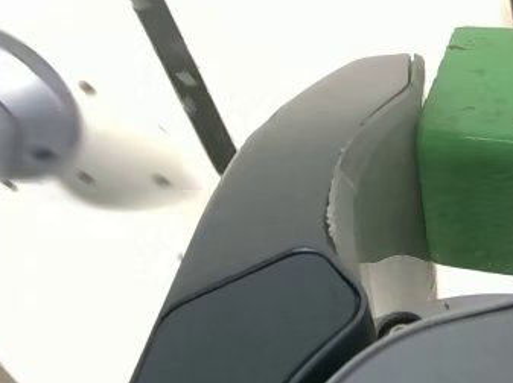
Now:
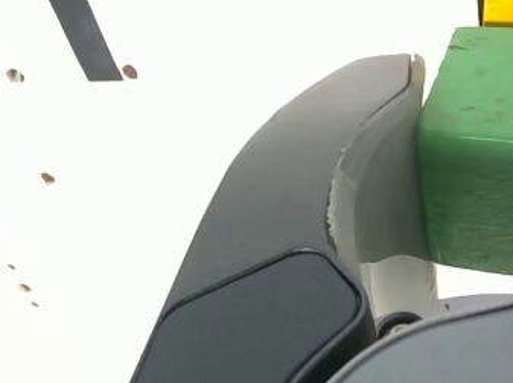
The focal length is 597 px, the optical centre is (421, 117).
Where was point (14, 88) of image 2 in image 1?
[150, 185]
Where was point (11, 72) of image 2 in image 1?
[149, 173]
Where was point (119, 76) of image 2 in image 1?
hidden
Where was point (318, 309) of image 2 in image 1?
on the gripper
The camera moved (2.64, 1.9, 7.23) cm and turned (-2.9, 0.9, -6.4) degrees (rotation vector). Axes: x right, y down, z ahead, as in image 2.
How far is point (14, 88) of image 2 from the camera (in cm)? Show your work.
In image 1: (150, 185)
Lens distortion: too large to triangulate
Estimated depth ≈ 29.5 cm
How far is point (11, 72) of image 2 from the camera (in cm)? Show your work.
In image 1: (149, 173)
Lens distortion: too large to triangulate
Estimated depth ≈ 28.8 cm
